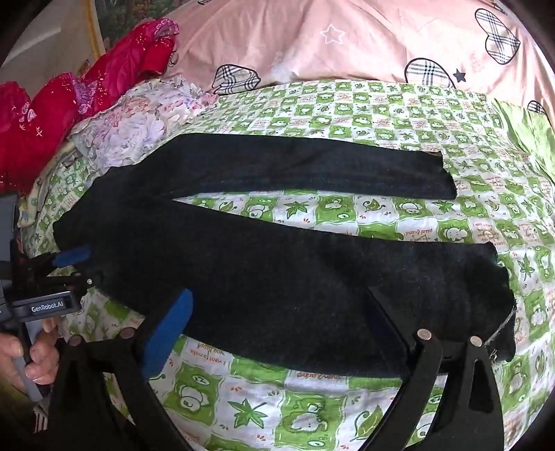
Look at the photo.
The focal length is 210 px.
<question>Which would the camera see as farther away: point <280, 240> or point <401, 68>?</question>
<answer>point <401, 68></answer>
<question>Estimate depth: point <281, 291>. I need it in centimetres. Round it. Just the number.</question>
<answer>16</answer>
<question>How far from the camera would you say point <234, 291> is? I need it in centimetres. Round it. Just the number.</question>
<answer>17</answer>
